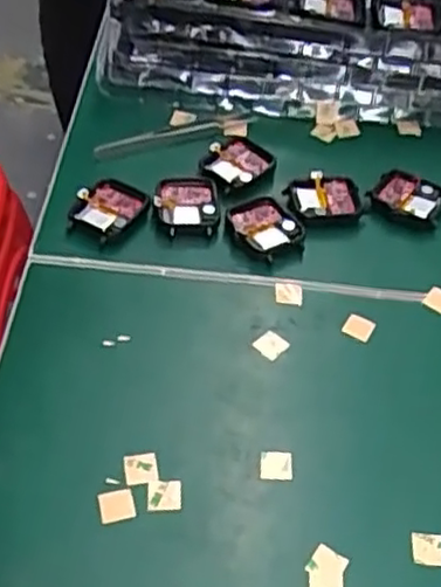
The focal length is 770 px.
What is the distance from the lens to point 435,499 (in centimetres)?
36.2

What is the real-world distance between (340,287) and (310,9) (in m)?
0.206

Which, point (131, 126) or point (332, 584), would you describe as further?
point (131, 126)

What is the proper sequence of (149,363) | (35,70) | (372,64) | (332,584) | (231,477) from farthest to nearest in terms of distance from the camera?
(35,70), (372,64), (149,363), (231,477), (332,584)

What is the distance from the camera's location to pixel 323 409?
1.298 feet

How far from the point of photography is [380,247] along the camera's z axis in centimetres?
48.2

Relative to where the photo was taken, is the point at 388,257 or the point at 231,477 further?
the point at 388,257

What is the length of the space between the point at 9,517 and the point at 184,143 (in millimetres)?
279

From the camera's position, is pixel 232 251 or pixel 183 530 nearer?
pixel 183 530

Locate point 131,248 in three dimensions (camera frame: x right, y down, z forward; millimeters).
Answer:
(-52, -25, 464)

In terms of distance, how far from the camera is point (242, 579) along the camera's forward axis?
33.5cm

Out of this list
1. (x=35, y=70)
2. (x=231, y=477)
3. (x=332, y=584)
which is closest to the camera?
(x=332, y=584)

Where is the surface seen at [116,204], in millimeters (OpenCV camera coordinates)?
(-63, -53, 480)

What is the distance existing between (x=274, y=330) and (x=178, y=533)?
13.3 cm

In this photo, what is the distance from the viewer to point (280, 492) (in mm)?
363

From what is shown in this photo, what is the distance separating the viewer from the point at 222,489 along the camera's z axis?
362 mm

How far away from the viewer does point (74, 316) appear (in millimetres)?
428

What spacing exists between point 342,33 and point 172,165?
140mm

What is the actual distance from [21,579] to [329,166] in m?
0.331

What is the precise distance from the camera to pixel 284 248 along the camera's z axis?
1.529 feet

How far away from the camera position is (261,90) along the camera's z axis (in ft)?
1.794

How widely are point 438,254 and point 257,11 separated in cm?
19.7

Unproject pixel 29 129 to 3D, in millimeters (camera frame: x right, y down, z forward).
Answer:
(-405, -343, 1723)
